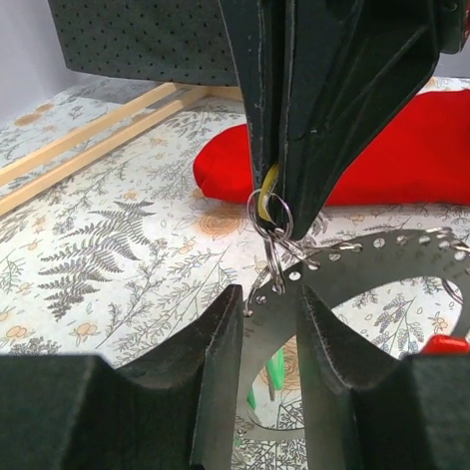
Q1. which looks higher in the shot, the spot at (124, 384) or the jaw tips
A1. The jaw tips.

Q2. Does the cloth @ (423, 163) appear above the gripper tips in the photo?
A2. Yes.

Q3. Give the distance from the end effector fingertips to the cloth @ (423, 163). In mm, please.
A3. Roughly 274 millimetres.

